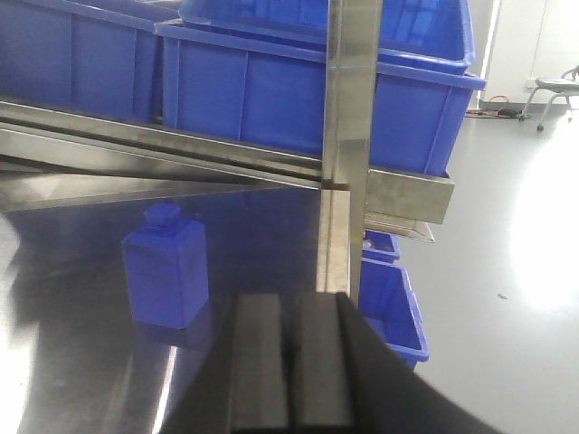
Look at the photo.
Prompt: Give me the depth of point (66, 155). [centimetres] Return JSON.
Response: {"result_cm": 65.2}

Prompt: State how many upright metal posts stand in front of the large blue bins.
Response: One post

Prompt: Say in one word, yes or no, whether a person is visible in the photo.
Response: No

Prompt: Figure out the depth difference between point (48, 324) and the closer point (338, 396)
[centimetres] Return JSON.
Response: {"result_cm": 25.7}

Prompt: Which one is more distant from the lens: point (502, 203) or point (386, 288)? Return JSON.
Response: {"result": "point (502, 203)"}

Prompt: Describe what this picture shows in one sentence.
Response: A blue block-like object with a rounded top sits on a shiny metal surface beside a metal post, with large blue plastic bins on a metal shelf behind it and a dark gripper blurred in the foreground.

Prompt: farther from camera: the steel post located at (344, 136) or the point located at (165, 272)? Return JSON.
Response: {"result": "steel post"}

